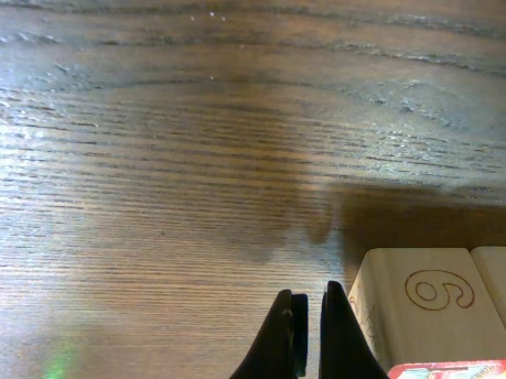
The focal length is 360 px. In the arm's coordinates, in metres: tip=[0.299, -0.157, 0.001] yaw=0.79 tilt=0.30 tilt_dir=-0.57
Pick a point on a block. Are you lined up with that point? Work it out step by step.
Block: pixel (421, 302)
Spot straight below the gripper: (294, 271)
Gap right in the image ≈ 0.031 m
Gap up in the image ≈ 0.007 m (measured in the arm's xy plane; from this camera angle, the point appears below the landing spot)
Image right, in the arm's axes = (cos(yaw), sin(yaw)) = (cos(0.79), sin(0.79)) = (0.704, 0.710)
Image up, in the arm's axes = (-sin(yaw), cos(yaw)) = (-0.710, 0.704)
Move = gap right · image right + gap up · image up = 0.031 · (0.704, 0.710) + 0.007 · (-0.710, 0.704) = (0.017, 0.027) m
Target = tip + move = (0.299, -0.157) + (0.017, 0.027) = (0.316, -0.130) m
Distance to move = √(0.017² + 0.027²) = 0.032 m
Lined up (within 0.02 m)? 0.032 ≥ 0.02, so no
